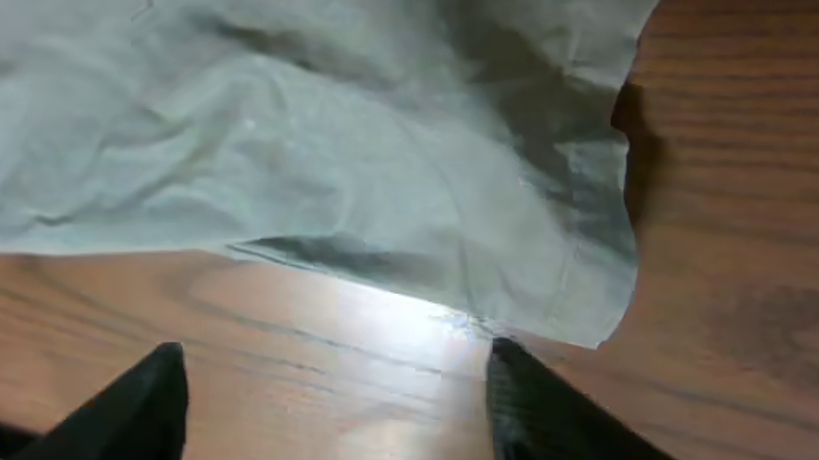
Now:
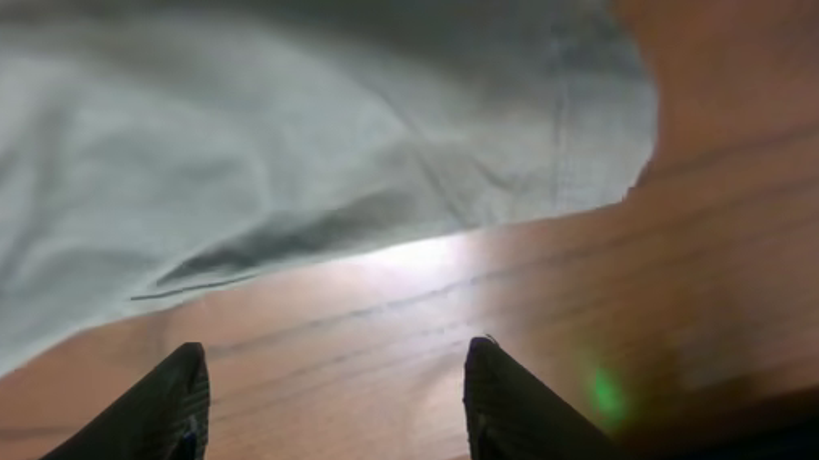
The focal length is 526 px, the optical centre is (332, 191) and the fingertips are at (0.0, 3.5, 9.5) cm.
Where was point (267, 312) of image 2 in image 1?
[271, 305]
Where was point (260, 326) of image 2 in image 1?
[261, 313]
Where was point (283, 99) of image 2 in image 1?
[385, 163]
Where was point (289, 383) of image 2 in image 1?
[257, 362]
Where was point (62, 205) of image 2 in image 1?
[203, 169]
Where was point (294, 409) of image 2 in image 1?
[251, 383]
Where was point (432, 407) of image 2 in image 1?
[345, 441]
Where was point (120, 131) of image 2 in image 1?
[264, 141]
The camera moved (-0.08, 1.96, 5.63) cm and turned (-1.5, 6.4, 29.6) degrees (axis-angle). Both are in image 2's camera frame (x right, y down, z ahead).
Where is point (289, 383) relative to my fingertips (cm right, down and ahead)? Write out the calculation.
Match in image 1: (257, 362)
Lens distortion: small
Without the rotation = (257, 362) rotated by (1.5, -6.4, -29.6) degrees = (292, 379)
Parallax in y = 379 - 383 = -4 px, too small to triangulate
Depth ≈ 20.1 cm
Right of the camera = (x - centre x) * depth / focal length = (289 - 332) * 20.1 / 526 = -1.6 cm
Down from the camera = (y - centre y) * depth / focal length = (383 - 191) * 20.1 / 526 = 7.3 cm
From the fingertips = (right, down, depth) - fingertips = (-1.6, 7.3, 20.1) - (0.0, 3.5, 9.5) = (-1.6, 3.8, 10.6) cm
Between the fingers? no
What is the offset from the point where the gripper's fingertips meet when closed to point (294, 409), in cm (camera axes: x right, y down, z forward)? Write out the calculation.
Match in image 1: (251, 383)
Lens distortion: small
Without the rotation = (251, 383) rotated by (1.5, -6.4, -29.6) degrees = (297, 400)
Parallax in y = 400 - 409 = -9 px, too small to triangulate
Depth ≈ 21.0 cm
Right of the camera = (x - centre x) * depth / focal length = (294 - 332) * 21.0 / 526 = -1.5 cm
Down from the camera = (y - centre y) * depth / focal length = (409 - 191) * 21.0 / 526 = 8.7 cm
From the fingertips = (right, down, depth) - fingertips = (-1.5, 8.7, 21.0) - (0.0, 3.5, 9.5) = (-1.5, 5.2, 11.5) cm
Between the fingers? no
